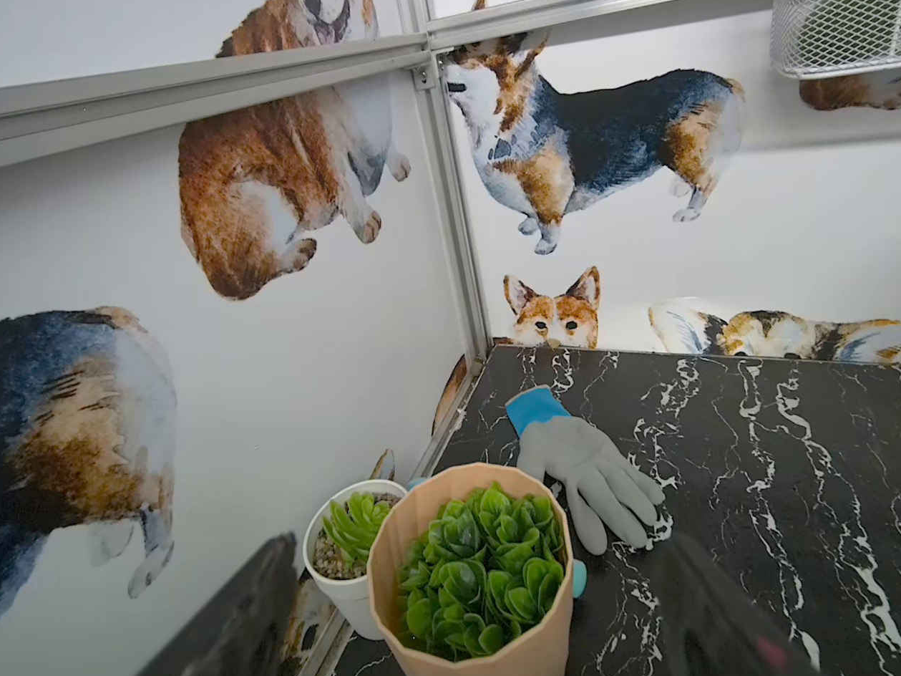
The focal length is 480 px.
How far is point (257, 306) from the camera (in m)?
0.388
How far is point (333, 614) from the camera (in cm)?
39.9
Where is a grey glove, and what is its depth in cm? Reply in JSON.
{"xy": [612, 493], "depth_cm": 44.8}
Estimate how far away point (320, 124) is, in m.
0.454
